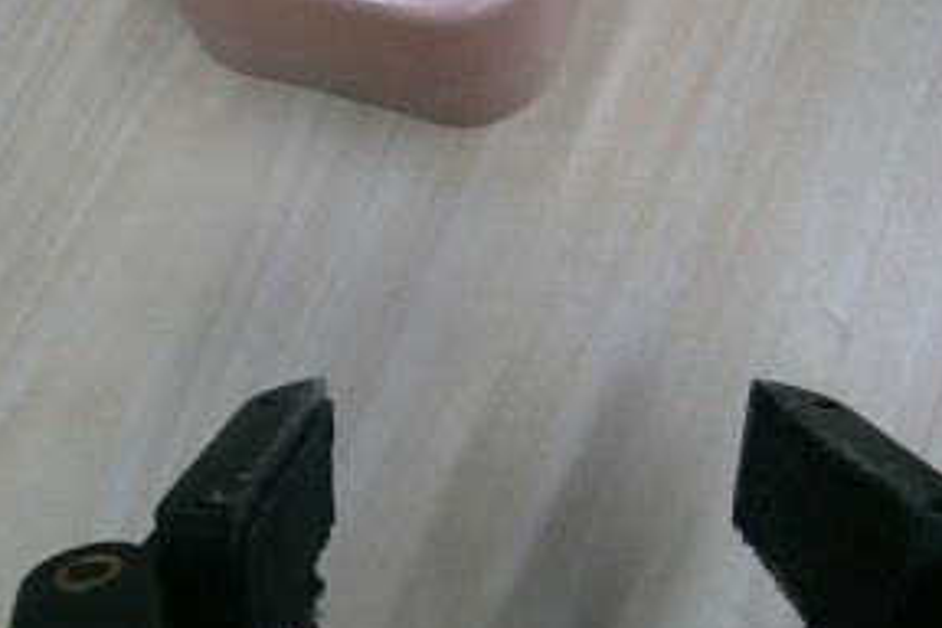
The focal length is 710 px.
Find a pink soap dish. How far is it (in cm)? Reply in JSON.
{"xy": [446, 57], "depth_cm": 13.3}
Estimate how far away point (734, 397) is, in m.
0.141
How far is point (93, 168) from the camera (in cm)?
15.8
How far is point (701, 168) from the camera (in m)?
0.149
